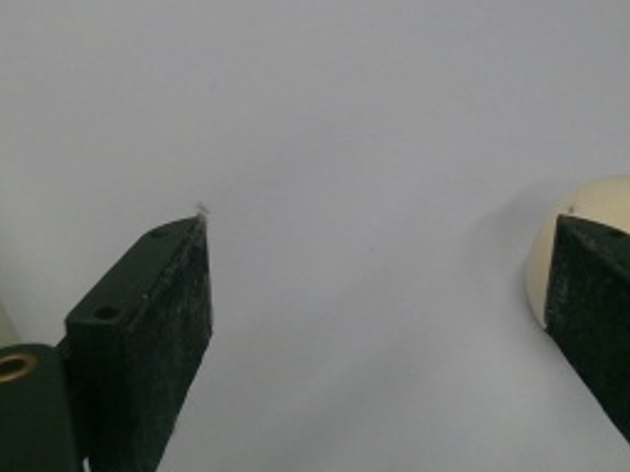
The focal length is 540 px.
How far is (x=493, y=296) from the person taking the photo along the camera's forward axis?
18.7 centimetres

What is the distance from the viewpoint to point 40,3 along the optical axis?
283 mm

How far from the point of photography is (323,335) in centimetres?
17.8

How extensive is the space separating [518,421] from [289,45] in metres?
0.199

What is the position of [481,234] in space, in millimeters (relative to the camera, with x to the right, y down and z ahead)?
(63, -1, 202)

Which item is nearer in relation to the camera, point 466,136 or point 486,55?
point 466,136

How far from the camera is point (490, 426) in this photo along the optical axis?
161 millimetres

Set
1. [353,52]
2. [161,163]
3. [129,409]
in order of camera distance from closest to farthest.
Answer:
1. [129,409]
2. [161,163]
3. [353,52]

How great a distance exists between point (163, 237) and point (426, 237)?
4.97 inches

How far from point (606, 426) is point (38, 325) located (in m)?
0.183

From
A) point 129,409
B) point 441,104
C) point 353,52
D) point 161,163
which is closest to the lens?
point 129,409

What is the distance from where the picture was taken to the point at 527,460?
0.511ft

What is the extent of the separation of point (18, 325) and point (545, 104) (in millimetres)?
233

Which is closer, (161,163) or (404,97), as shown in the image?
(161,163)

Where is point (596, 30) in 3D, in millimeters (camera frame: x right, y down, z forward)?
(150, -110, 278)

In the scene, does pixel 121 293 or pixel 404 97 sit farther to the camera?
pixel 404 97

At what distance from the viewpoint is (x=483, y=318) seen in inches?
7.15

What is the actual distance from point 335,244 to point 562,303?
0.108 meters

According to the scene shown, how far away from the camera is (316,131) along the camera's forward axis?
0.231 m

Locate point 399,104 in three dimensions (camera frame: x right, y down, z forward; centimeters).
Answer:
(3.9, -6.0, 24.2)

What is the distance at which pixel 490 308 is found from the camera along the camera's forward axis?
0.603 feet

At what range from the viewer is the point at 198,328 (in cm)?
9.6
